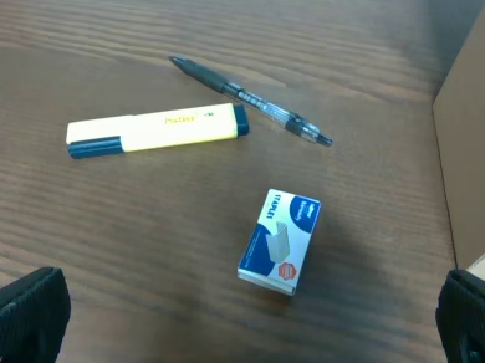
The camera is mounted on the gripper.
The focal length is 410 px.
sideways move to the dark blue cap seen at (100, 147) (millimeters):
left: 95
sideways move to the highlighter seen at (127, 133) (millimeters):
left: 78
sideways move to the pen seen at (295, 123) (millimeters):
right: 31
the pen seen at (295, 123) along-axis distance ahead of gripper (millimeters):
187
tool tip to the dark blue cap seen at (100, 147) along axis (millimeters):
160
fingers to the highlighter seen at (127, 133) forward along the gripper's axis (millimeters):
166
